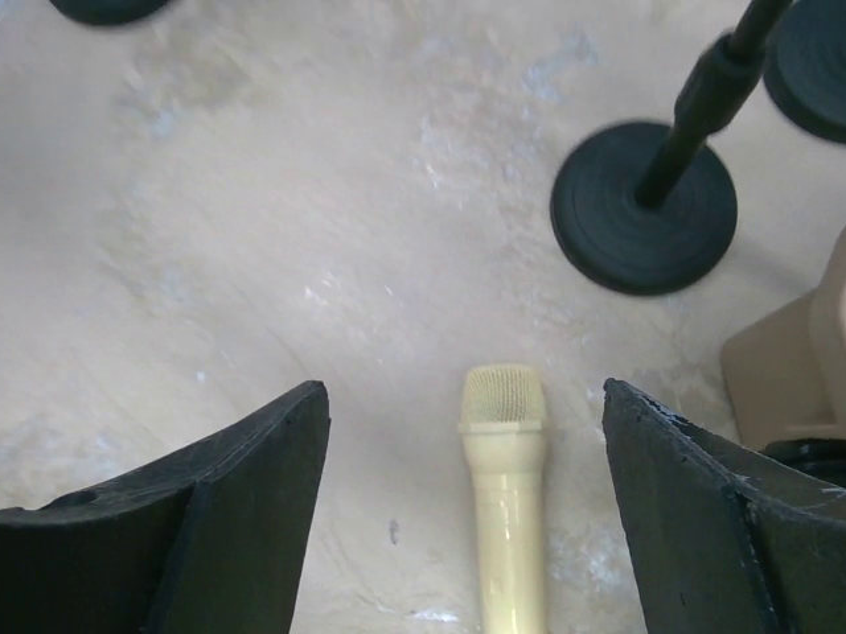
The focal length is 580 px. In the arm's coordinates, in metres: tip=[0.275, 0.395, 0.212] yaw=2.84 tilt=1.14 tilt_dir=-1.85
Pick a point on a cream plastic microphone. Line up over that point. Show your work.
Cream plastic microphone: pixel (508, 502)
Where the gripper would land: (480, 470)
Error right in the picture: about 0.013 m
Error up in the picture: about -0.015 m
Picture right, in the arm's axes = (cos(yaw), sin(yaw)) = (cos(2.84), sin(2.84)) = (-0.955, 0.297)
Picture up, in the arm's axes = (-sin(yaw), cos(yaw)) = (-0.297, -0.955)
Move = error right * picture right + error up * picture up = 0.013 * (-0.955, 0.297) + (-0.015) * (-0.297, -0.955) = (-0.008, 0.018) m
New position = tip + move = (0.275, 0.395) + (-0.008, 0.018) = (0.267, 0.413) m
Length of the move = sqrt((-0.008)^2 + 0.018^2) = 0.01970 m
Lined up before the move (within 0.02 m)? 0.01970 < 0.02, so yes
